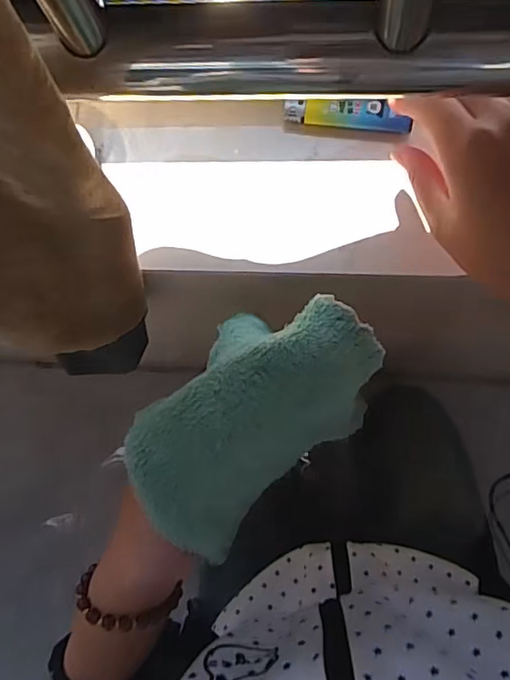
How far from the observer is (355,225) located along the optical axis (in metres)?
0.354

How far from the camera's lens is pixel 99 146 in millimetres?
374

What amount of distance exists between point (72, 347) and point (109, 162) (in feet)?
0.410

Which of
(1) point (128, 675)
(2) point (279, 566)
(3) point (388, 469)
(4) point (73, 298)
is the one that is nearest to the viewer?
(4) point (73, 298)

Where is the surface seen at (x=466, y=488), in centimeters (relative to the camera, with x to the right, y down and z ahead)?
(25.3, 17.8, 66.7)

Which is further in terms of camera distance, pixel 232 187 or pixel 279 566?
pixel 279 566

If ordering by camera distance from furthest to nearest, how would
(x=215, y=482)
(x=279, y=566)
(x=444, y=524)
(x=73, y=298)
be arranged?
(x=444, y=524), (x=279, y=566), (x=73, y=298), (x=215, y=482)

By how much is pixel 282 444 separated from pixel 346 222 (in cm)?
15.0

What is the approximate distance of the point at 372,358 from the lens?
292 millimetres

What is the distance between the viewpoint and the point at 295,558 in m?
0.541

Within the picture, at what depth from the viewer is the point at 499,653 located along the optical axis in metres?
0.299

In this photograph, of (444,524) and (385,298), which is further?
(385,298)

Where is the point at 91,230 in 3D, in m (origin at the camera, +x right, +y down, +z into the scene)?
(-0.084, -0.056, 0.285)

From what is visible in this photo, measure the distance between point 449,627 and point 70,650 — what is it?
0.751ft

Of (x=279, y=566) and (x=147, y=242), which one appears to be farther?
(x=279, y=566)

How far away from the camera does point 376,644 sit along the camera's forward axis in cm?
30.1

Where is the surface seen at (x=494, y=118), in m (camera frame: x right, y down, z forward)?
(0.109, -0.101, 0.253)

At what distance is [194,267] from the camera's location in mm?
352

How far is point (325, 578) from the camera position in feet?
1.654

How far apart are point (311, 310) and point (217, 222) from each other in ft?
0.368

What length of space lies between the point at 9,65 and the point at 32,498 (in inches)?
34.97

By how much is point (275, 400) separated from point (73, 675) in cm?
21.6

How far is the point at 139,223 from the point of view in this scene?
365mm
